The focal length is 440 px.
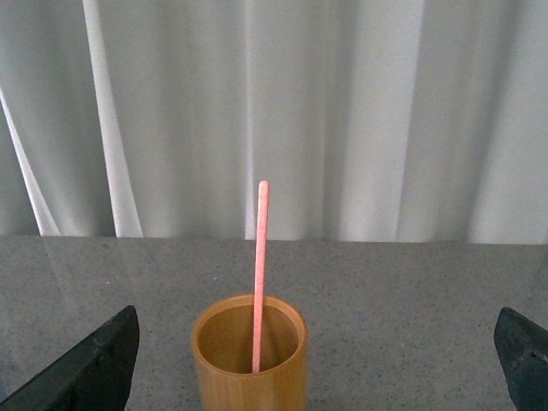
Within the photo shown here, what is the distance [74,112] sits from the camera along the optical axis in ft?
1.991

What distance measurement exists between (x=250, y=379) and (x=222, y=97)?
1.355 feet

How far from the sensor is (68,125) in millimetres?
606

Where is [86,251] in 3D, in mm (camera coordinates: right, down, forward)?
(-285, 70, 654)

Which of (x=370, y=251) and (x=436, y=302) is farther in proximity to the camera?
(x=370, y=251)

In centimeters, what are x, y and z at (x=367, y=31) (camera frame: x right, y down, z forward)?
(11.1, -20.7, 52.2)

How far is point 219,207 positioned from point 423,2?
1.285 ft

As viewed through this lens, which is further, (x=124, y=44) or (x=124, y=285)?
(x=124, y=285)

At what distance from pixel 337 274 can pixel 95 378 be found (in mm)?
529

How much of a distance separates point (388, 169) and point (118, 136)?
36.8 centimetres

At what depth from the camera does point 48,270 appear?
610mm

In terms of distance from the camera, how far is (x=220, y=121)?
2.006 ft

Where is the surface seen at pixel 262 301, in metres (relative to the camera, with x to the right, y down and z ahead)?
(-0.009, 0.074, 0.333)

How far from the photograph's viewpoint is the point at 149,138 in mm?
594

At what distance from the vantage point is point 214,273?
1.953 feet

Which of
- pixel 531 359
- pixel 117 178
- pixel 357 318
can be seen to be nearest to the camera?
pixel 531 359

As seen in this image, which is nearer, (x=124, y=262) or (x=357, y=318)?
(x=357, y=318)

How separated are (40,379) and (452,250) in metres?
0.644

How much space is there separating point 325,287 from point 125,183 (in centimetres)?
31.8

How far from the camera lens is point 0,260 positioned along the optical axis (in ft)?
2.095

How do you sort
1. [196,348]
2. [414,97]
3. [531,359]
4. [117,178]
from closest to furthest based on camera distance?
[531,359] → [196,348] → [414,97] → [117,178]

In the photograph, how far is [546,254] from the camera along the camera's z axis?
0.622m

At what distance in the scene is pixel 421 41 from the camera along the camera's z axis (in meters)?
0.512
